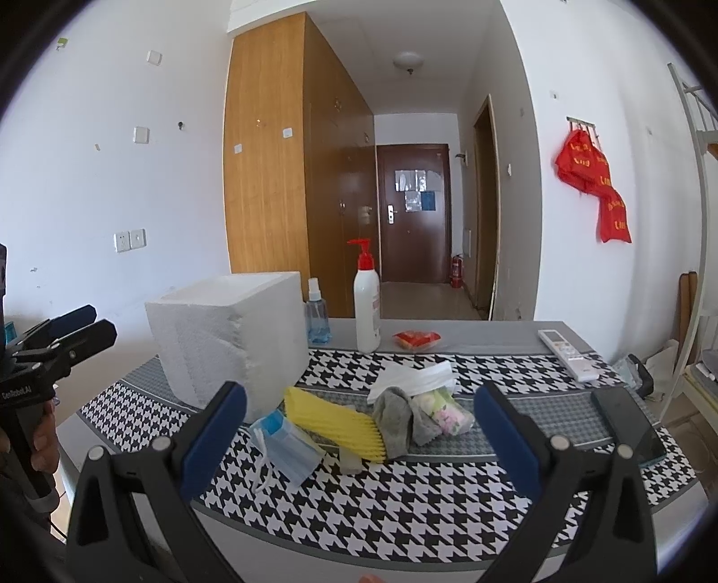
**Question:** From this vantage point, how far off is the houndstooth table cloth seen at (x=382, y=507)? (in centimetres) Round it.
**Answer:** approximately 20 cm

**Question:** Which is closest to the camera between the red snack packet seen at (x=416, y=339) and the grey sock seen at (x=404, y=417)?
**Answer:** the grey sock

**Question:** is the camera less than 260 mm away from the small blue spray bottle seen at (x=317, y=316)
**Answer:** no

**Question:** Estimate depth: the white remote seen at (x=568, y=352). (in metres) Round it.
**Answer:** approximately 0.38 m

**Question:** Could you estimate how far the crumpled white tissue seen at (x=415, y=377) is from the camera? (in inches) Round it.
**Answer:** approximately 13 in

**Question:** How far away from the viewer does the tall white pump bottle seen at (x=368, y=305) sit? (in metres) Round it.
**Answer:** approximately 0.46 m

